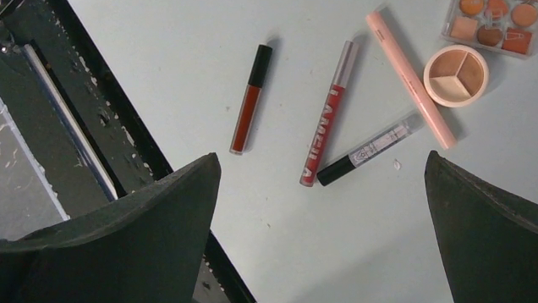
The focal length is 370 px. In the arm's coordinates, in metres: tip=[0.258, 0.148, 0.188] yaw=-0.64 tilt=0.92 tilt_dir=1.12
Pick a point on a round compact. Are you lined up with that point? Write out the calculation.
Round compact: at (457, 68)
Spot straight below the gripper: (369, 141)
Error right in the image: about 0.070 m
Error up in the image: about 0.060 m
Image right, in the arm's axes = (cos(yaw), sin(yaw)) = (cos(-0.64), sin(-0.64)) = (0.802, -0.597)
Image up, in the arm's axes = (-sin(yaw), cos(yaw)) = (0.597, 0.802)
Move = error right * image right + error up * image up = 0.070 * (0.802, -0.597) + 0.060 * (0.597, 0.802) = (0.092, 0.006) m
Goal = tip + move = (0.258, 0.148) + (0.092, 0.006) = (0.350, 0.154) m
Distance to move = sqrt(0.092^2 + 0.006^2) = 0.092 m
Lined up (within 0.02 m)? 0.092 >= 0.02, so no
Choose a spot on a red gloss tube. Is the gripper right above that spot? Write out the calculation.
Red gloss tube: at (343, 74)
Spot straight below the gripper: (369, 141)
Error right in the image: about -0.022 m
Error up in the image: about 0.058 m
Image right, in the arm's axes = (cos(yaw), sin(yaw)) = (cos(-0.64), sin(-0.64)) = (0.802, -0.597)
Image up, in the arm's axes = (-sin(yaw), cos(yaw)) = (0.597, 0.802)
Move = error right * image right + error up * image up = -0.022 * (0.802, -0.597) + 0.058 * (0.597, 0.802) = (0.017, 0.060) m
Goal = tip + move = (0.258, 0.148) + (0.017, 0.060) = (0.275, 0.208) m
Distance to move = sqrt(0.017^2 + 0.060^2) = 0.062 m
Lined up (within 0.02 m)? 0.062 >= 0.02, so no
